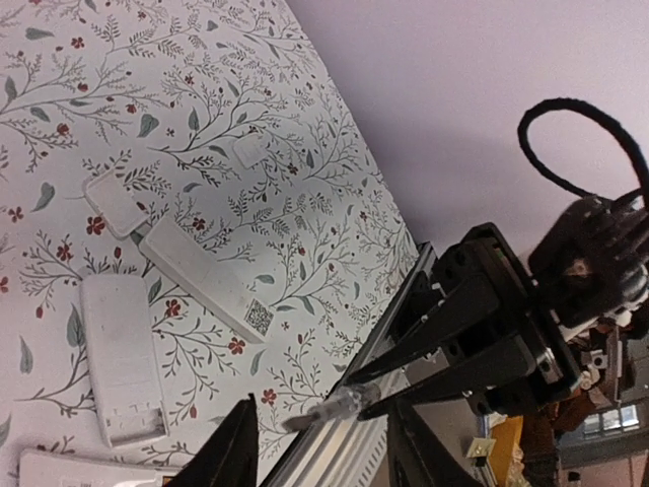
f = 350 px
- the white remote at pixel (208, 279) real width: 4.1cm.
